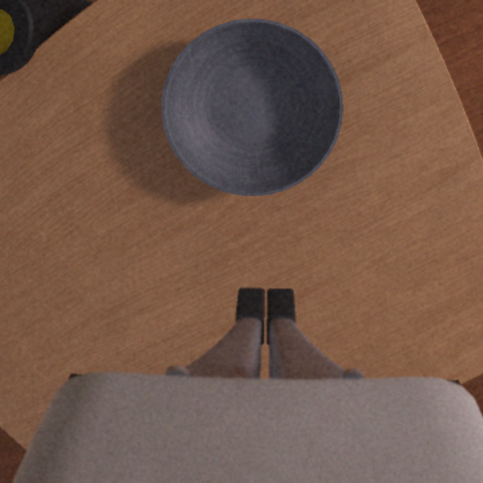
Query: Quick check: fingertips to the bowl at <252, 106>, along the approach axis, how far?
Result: 30.5 cm forward.
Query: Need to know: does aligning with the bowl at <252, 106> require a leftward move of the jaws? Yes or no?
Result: Yes
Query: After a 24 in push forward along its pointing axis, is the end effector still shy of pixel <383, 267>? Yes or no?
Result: No
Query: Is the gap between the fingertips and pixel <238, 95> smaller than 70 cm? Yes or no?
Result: Yes
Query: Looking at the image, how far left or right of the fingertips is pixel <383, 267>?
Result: Roughly 12.5 cm right for pixel <383, 267>.
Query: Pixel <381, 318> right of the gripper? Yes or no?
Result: Yes
